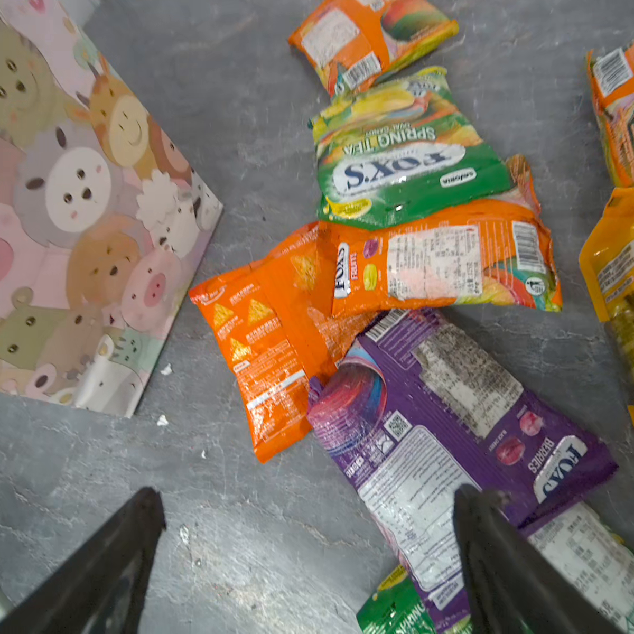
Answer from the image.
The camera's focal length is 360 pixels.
Question: Which is safer from a crop that removes the top part of the photo, the purple packet seen at 441,412 or the green packet seen at 402,164?
Answer: The purple packet.

Question: Which way would a fan aimed from the orange packet seen at 266,351 at the green packet seen at 402,164 push the air, right or left as seen by the camera?
Answer: Right.

Question: In a horizontally flipped print of this photo, which half, left or right, should you tell a friend to check for the purple packet seen at 441,412?
Answer: Left.

Question: If the image were mirrored left-to-right, which side would the orange packet seen at 266,351 be on relative to the green packet seen at 402,164, right or left?
Answer: Right.

Question: Were the photo printed and hung upside down on a wall, which of the green packet seen at 402,164 or the orange packet seen at 266,351 would be seen nearer the floor?
Answer: The green packet.

